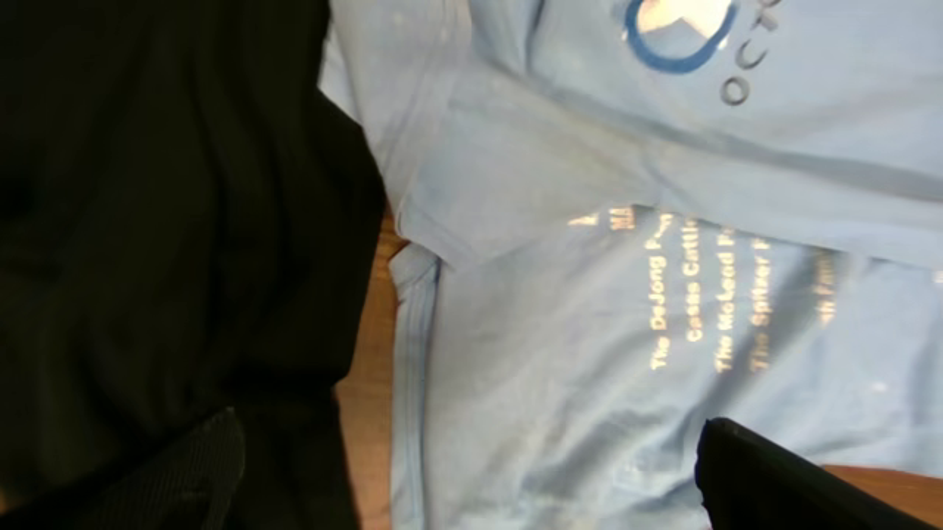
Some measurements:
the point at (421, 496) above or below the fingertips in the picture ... below
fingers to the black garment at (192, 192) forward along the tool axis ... 16 centimetres
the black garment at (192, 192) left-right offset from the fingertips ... left by 14 centimetres
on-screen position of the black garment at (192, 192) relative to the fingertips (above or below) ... above
